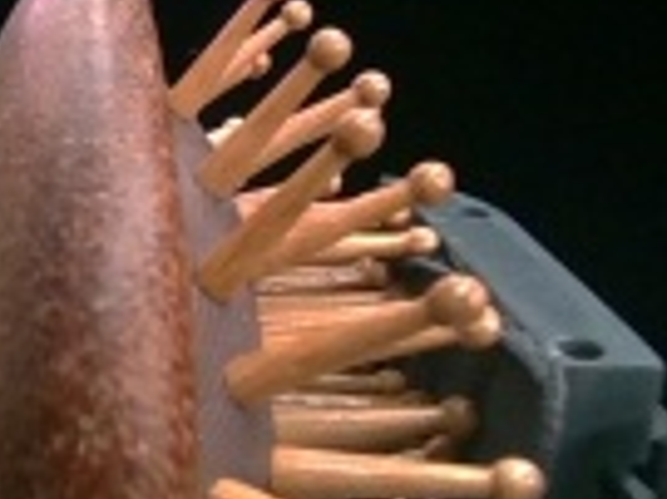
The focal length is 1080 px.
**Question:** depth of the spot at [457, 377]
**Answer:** It's 9.8 cm away.

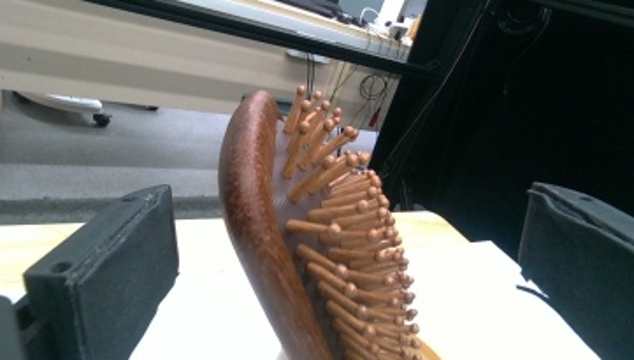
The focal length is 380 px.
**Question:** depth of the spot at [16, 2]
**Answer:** It's 95.7 cm away.

